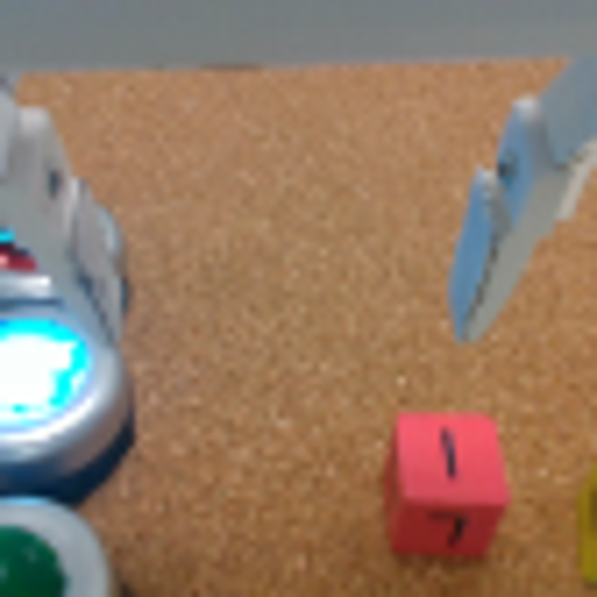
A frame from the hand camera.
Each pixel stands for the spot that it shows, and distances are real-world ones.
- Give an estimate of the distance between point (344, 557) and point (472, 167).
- 0.242 metres.
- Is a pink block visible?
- Yes.
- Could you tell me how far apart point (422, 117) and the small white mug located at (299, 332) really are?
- Not in this picture.
